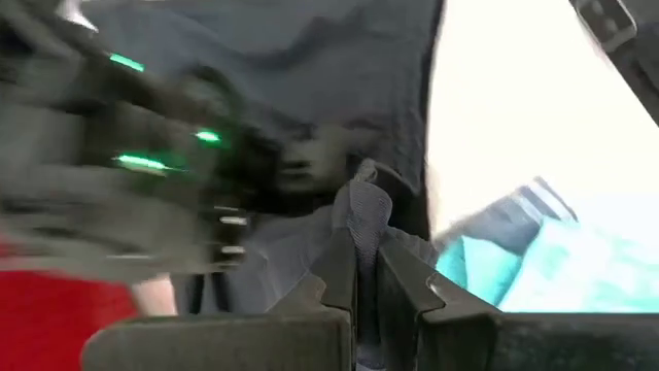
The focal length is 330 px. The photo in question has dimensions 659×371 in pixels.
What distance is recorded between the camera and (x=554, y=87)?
28.6cm

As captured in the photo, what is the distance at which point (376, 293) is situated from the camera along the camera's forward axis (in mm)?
89

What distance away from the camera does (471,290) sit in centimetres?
25.5

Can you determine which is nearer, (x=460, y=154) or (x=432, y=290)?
(x=432, y=290)

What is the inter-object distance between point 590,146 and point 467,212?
115 mm

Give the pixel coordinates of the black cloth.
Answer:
[362,206]

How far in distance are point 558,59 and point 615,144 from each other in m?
0.087

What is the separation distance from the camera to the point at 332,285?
0.224 feet

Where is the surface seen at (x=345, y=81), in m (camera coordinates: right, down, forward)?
(0.013, -0.108, 0.335)

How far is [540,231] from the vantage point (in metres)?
0.273

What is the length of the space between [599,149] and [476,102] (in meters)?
0.110

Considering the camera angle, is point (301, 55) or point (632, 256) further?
point (301, 55)

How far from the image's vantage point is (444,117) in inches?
12.57

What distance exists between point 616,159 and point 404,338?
0.316 metres

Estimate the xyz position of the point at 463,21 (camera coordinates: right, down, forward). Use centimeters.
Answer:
(12.0, -15.3, 30.2)

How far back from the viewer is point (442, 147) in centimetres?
32.3

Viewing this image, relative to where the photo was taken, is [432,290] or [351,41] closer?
[432,290]

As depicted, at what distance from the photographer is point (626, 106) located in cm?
27.2
